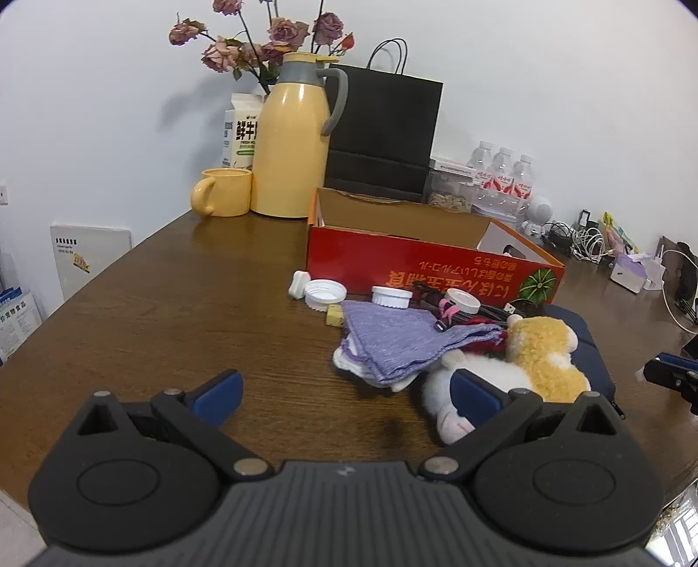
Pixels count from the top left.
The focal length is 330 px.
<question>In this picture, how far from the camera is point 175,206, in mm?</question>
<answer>807</answer>
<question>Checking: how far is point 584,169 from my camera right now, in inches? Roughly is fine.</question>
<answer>29</answer>
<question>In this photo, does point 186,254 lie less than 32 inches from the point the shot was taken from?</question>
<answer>Yep</answer>
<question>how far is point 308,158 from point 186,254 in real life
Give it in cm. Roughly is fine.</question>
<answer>28</answer>
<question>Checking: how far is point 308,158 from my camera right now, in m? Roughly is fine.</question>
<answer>0.53</answer>
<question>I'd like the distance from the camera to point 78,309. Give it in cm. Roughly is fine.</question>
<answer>24</answer>
